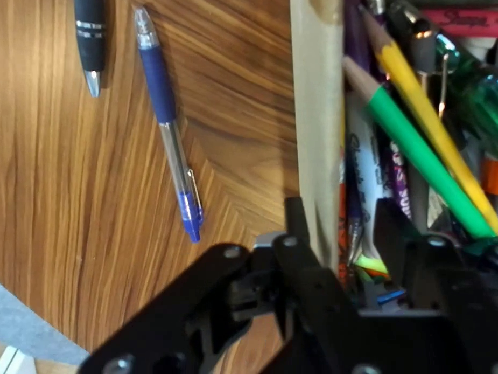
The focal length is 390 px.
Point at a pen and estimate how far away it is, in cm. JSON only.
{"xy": [148, 40], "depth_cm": 19.1}
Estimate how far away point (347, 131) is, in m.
0.17
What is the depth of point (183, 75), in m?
0.21
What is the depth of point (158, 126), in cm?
22.4
